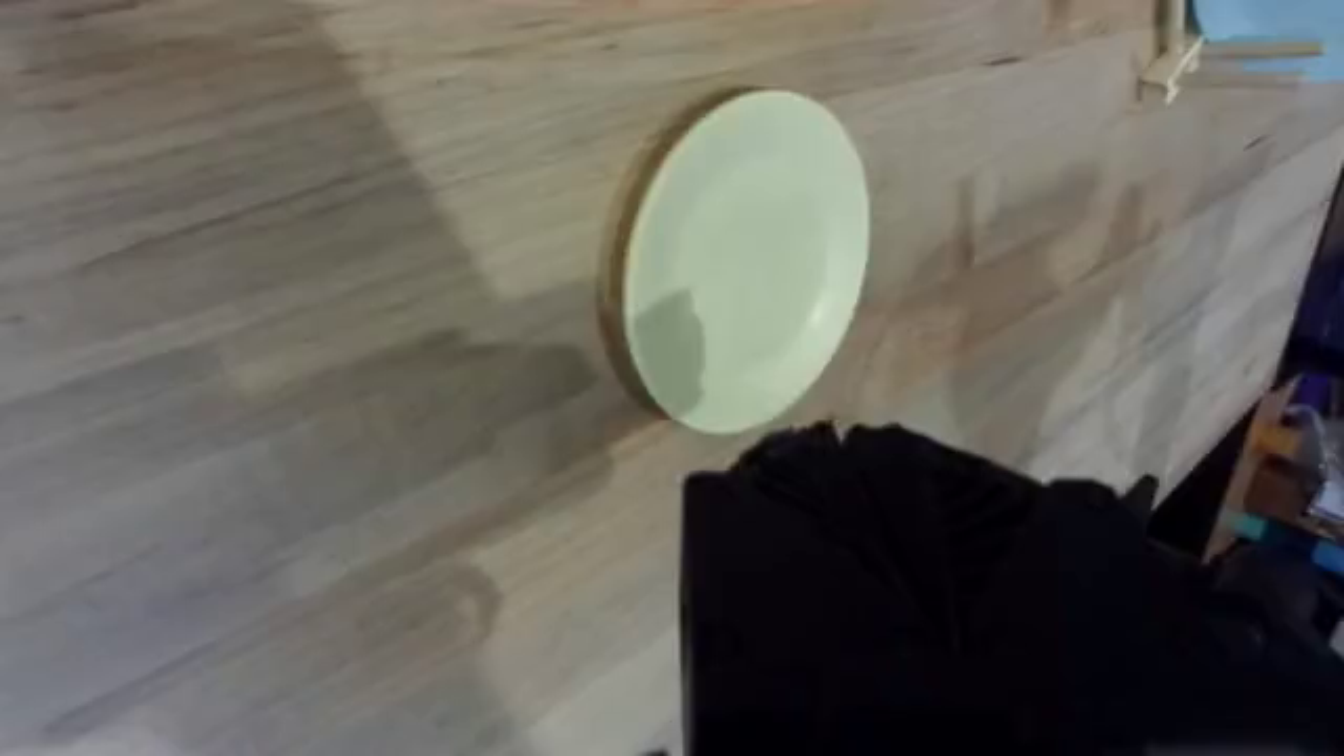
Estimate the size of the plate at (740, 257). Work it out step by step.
Real size ~ 11.2 cm
Edge pixels: (680, 423), (791, 92)
Apparent size = sqrt((791 - 680)**2 + (423 - 92)**2) = 349 px
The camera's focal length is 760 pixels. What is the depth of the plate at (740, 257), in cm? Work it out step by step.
Distance from the camera = focal length * real size / apparent size = 760 * 11.2 / 349 = 24.4 cm
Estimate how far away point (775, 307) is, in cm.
27.4
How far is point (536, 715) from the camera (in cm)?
26.3
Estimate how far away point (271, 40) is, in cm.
15.4
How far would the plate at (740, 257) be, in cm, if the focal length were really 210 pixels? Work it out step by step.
Distance from the camera = focal length * real size / apparent size = 210 * 11.2 / 349 = 6.7 cm
